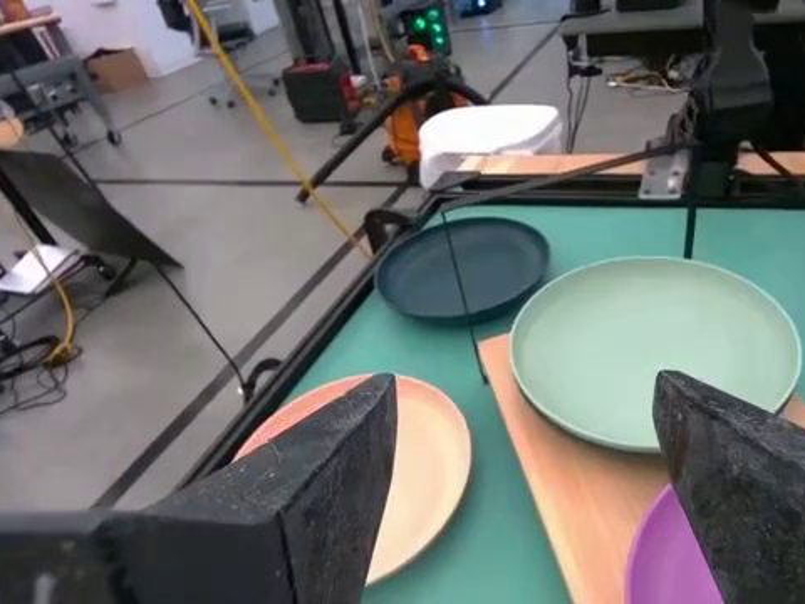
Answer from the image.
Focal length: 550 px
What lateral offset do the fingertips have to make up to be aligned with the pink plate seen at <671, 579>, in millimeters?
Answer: About 85 millimeters right, I think.
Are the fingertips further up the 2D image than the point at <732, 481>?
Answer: Yes.
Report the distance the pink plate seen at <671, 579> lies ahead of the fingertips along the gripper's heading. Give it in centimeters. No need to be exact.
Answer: 12 centimeters ahead.
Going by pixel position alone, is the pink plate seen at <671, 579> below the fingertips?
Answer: Yes.
